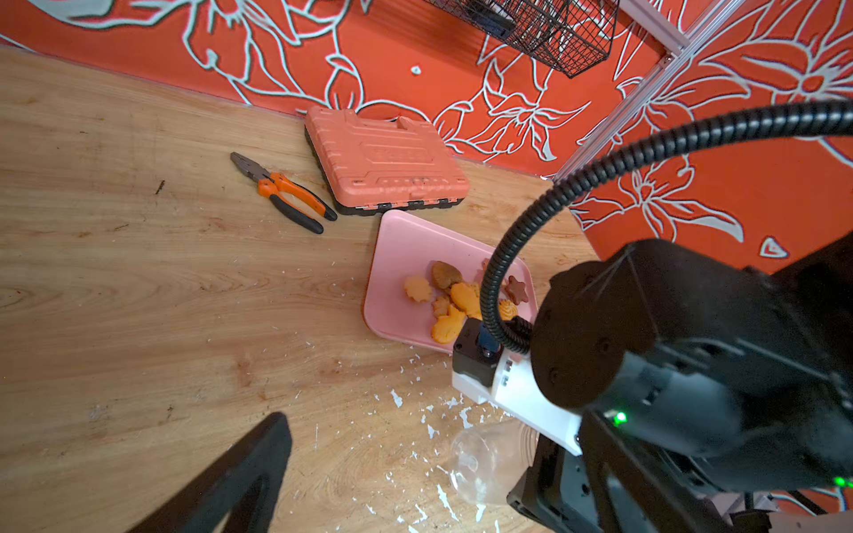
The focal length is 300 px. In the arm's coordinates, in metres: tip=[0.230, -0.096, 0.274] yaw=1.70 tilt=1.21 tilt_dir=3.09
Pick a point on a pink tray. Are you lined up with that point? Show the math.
Pink tray: pixel (401, 249)
Spot straight below the gripper: (309, 492)
Offset right in the image ≈ 0.067 m
Offset up in the image ≈ 0.300 m
Image right, in the arm's axes = (cos(yaw), sin(yaw)) = (cos(1.70), sin(1.70)) = (-0.129, 0.992)
Image up, in the arm's axes = (-sin(yaw), cos(yaw)) = (-0.992, -0.129)
Move = offset right × image right + offset up × image up = 0.067 × (-0.129, 0.992) + 0.300 × (-0.992, -0.129) = (-0.306, 0.028) m
Target = tip + move = (0.230, -0.096) + (-0.306, 0.028) = (-0.076, -0.068) m
Length of the move = √((-0.306)² + 0.028²) = 0.307 m
Lined up (within 0.02 m)? 0.307 ≥ 0.02, so no
